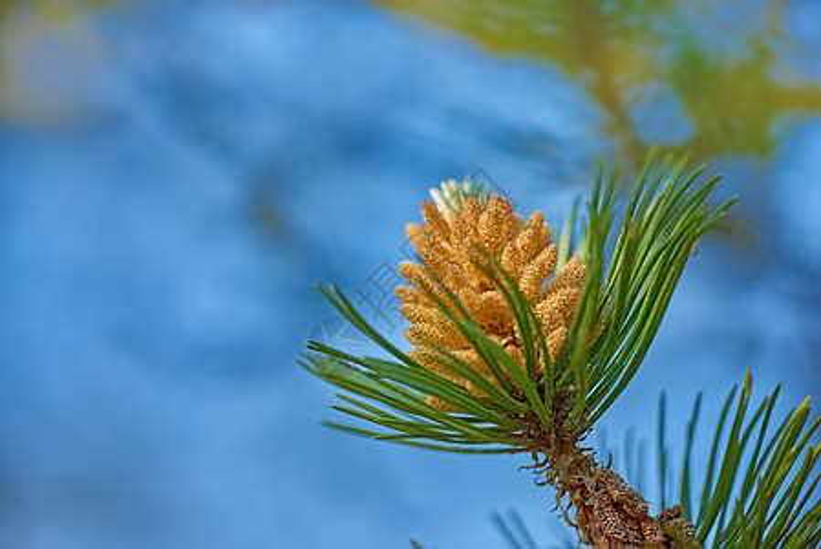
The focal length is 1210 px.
**How far does the male pine cone lie from the point of view of this shot?**
Approx. 25.6 centimetres.

**What's the depth to the spot at pixel [533, 337]?**
Approx. 24.0 centimetres.

**Tell me the distance from the viewpoint to the spot at pixel [556, 416].**
Approx. 26.0 centimetres.

**What's the distance from my viewpoint to the spot at pixel [490, 224]?**
Approx. 26.3 centimetres.

**Work out how far the spot at pixel [556, 440] is from the camera's viewpoint.**
Approx. 25.8 centimetres.

**Distance, the spot at pixel [490, 224] to the male pine cone at [478, 291]?**
Approx. 1.6 centimetres.

**Give an estimate of the distance between the spot at pixel [556, 416] and the spot at pixel [556, 440].**
Approx. 0.5 centimetres.

